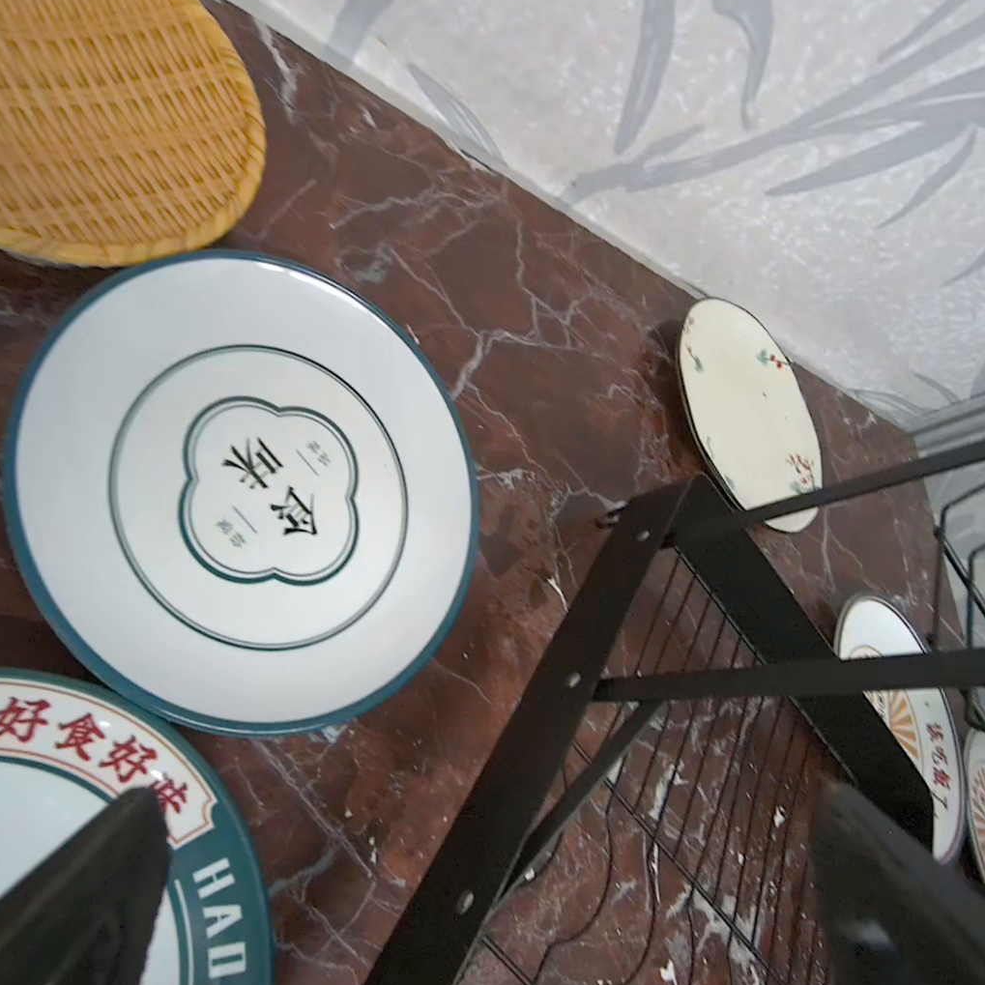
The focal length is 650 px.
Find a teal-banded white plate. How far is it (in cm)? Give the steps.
Location: (243, 486)
Edge pixels: (240, 252), (240, 733)
Apparent span = 733 - 252 = 481 px
Actual span: about 19.4 cm
Depth = focal length * actual span / apparent span = 650 * 19.4 / 481 = 26.2 cm
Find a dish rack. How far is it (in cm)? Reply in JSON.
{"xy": [617, 897], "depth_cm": 34.4}
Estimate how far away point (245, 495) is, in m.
0.285
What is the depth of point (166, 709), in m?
0.232
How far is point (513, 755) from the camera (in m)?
0.282
